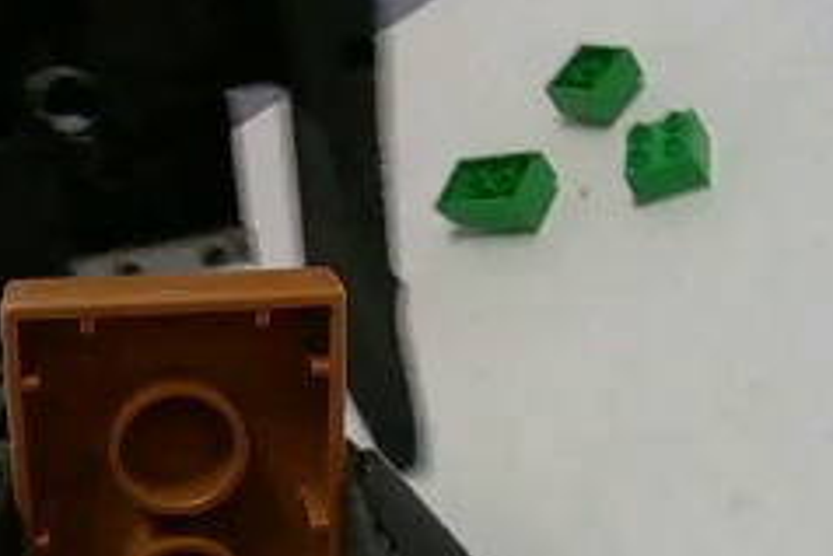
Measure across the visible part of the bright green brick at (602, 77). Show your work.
True size: about 4.0 cm
Edge pixels: (571, 117), (625, 49)
Size in the image = sqrt((625 - 571)^2 + (117 - 49)^2) = 87 px
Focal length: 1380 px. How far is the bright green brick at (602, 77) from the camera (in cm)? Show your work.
Distance = focal length * true size / size in the image = 1380 * 4.0 / 87 = 63.4 cm
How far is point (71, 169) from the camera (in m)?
0.295
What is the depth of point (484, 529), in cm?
53.7
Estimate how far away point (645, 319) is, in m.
0.556
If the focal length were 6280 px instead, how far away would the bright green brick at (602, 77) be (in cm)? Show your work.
Distance = focal length * true size / size in the image = 6280 * 4.0 / 87 = 288.7 cm
